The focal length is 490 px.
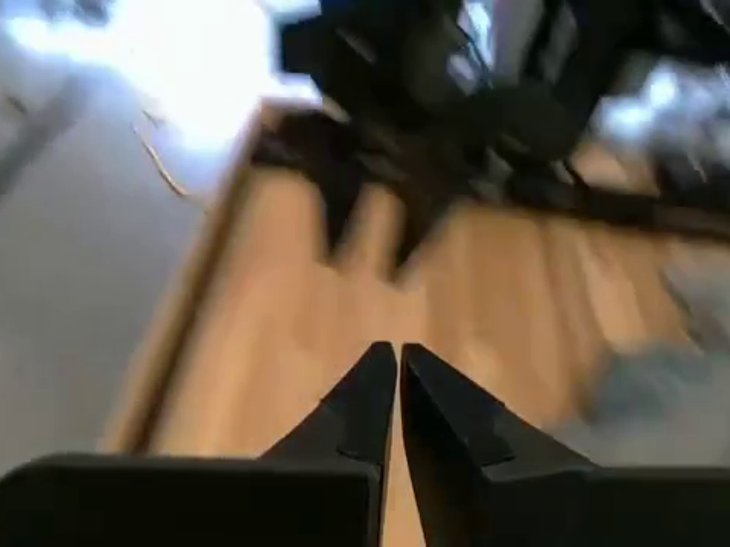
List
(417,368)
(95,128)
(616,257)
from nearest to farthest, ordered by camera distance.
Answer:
(417,368)
(616,257)
(95,128)

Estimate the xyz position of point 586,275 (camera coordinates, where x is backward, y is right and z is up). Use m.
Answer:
(-0.609, 0.271, -0.003)

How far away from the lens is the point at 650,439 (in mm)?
406

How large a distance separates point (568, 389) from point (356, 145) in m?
0.358

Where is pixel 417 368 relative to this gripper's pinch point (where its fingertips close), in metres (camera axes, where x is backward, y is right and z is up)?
(0.020, 0.002, 0.003)

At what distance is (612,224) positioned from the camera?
0.671 meters

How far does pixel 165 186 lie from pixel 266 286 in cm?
138.9

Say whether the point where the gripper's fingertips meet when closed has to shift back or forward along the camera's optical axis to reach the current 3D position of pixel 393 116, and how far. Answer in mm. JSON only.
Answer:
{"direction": "forward", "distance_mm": 148}

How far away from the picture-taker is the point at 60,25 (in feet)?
7.486

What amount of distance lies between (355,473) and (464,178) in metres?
0.247

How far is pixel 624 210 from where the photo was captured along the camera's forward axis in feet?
2.181

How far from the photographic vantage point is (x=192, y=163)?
5.990 ft

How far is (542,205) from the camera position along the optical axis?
2.208 feet

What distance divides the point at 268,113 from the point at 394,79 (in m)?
0.499

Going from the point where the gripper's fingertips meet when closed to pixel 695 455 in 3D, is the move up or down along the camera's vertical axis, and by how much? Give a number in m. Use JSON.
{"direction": "down", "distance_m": 0.128}

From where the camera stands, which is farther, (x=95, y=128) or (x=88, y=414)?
(x=95, y=128)

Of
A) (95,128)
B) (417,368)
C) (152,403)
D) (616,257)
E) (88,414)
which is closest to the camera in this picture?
(417,368)

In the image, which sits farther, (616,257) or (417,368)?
(616,257)

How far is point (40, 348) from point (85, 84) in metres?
1.271

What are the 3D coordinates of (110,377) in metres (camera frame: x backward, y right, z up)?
(-1.300, -0.689, -0.281)

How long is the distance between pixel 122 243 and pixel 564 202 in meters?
1.380

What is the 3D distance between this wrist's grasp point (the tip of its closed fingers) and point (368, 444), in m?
0.048

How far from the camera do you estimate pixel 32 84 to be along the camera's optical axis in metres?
1.987

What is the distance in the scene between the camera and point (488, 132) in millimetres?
241

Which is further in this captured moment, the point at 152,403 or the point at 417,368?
the point at 152,403

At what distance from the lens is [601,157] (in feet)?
2.416

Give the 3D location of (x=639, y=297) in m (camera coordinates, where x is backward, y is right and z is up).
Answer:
(-0.596, 0.329, -0.028)
